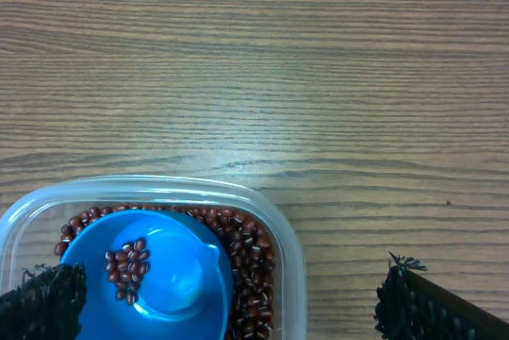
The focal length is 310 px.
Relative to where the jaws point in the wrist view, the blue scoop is 3.1 inches down.
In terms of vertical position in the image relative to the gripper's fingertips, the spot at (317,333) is further down.
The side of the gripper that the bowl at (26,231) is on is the left.
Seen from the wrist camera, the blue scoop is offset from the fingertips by 1.3 inches to the left.
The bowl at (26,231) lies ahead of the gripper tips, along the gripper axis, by 2.3 inches.
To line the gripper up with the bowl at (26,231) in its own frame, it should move 4.3 inches to the left and 1.0 inches down.
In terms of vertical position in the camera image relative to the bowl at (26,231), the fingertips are further down.
